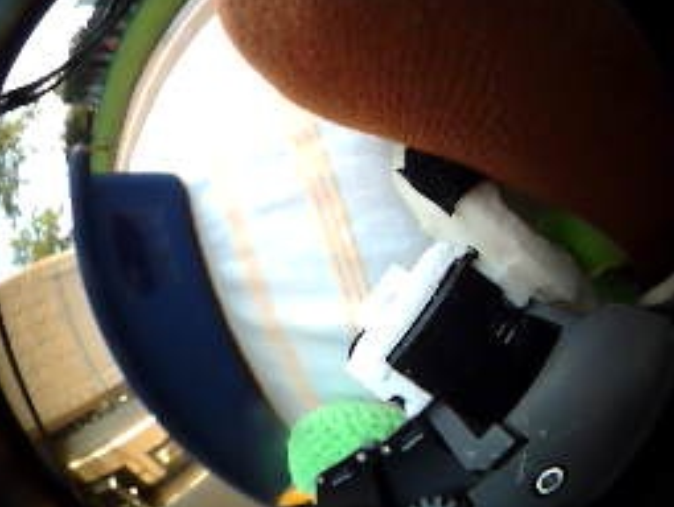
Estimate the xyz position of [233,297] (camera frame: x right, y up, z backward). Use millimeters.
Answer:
(-79, -35, -143)

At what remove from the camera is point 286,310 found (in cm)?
11.9

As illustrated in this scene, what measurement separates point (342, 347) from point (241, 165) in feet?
0.397

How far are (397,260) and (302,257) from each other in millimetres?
48

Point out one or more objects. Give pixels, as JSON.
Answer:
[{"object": "blue container", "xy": [159, 320]}, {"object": "green crocheted toy", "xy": [342, 437]}]

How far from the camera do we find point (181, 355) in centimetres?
11.1

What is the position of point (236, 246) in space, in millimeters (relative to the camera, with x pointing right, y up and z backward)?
(-67, 4, -125)

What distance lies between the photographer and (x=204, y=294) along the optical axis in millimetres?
141

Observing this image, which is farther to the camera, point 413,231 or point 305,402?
point 305,402

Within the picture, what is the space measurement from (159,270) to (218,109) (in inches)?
4.68

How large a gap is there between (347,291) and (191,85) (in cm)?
21.2

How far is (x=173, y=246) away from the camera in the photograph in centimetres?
12.1

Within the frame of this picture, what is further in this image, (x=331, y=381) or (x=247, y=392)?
(x=247, y=392)

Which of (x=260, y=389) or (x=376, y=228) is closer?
(x=376, y=228)

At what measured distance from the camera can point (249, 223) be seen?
113 mm

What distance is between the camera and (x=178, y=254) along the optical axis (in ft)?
0.409

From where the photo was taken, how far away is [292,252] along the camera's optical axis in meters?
0.104

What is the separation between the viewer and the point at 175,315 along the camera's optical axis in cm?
11.5
